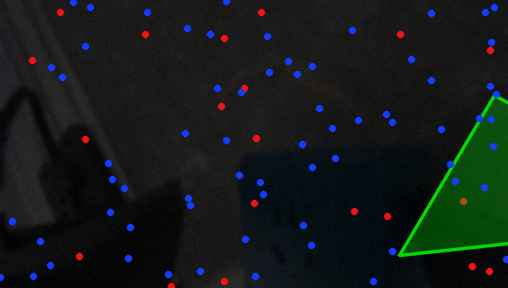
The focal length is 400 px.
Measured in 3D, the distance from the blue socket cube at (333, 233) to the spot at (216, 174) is 12 cm.
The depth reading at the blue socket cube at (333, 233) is 13 cm.
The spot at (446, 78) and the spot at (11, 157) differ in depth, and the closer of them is the spot at (446, 78).
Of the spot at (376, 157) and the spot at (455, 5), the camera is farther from the spot at (455, 5).
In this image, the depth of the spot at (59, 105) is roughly 35 cm.
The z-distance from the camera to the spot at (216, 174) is 24 cm.
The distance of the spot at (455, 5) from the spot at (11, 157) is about 39 cm.
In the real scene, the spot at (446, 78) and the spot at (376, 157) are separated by 7 cm, point to point.
